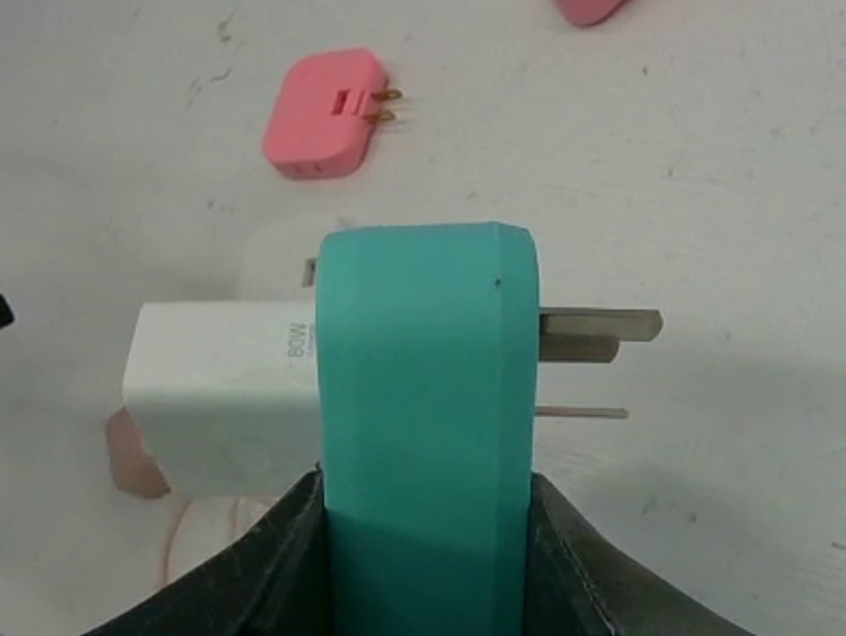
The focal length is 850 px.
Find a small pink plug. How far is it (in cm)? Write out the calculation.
Location: (325, 114)
Edges: (309, 177), (355, 50)
Apparent size = √((355 − 309)² + (177 − 50)²) = 135 px
Real size ≈ 6.8 cm
Distance from the camera = focal length × real size / apparent size = 850 × 6.8 / 135 = 42.8 cm
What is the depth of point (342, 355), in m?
0.11
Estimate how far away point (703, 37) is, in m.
0.35
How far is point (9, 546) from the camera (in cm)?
42.8
